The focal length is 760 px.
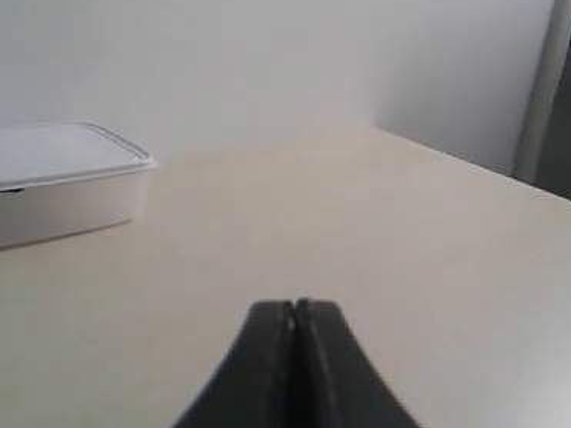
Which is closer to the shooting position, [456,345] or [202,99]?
[456,345]

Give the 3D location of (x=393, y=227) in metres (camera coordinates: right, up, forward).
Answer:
(0.114, -0.014, 0.806)

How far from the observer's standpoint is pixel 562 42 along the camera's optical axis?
57.35 inches

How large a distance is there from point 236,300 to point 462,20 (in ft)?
2.64

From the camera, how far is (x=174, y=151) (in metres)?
0.90

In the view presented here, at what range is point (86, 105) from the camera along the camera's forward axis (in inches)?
30.79

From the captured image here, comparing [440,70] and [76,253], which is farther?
[440,70]

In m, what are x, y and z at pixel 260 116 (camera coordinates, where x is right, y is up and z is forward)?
(-0.032, 0.127, 0.979)

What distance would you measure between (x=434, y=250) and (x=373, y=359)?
8.96 inches

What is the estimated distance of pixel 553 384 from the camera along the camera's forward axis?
573 millimetres

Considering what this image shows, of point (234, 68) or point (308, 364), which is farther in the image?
point (234, 68)

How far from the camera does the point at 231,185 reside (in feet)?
2.80

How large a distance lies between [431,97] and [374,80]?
0.568 feet

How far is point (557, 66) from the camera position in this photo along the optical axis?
4.850ft

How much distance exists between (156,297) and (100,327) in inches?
2.32

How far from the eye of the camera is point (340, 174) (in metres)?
0.94

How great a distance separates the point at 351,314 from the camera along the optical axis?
622 millimetres
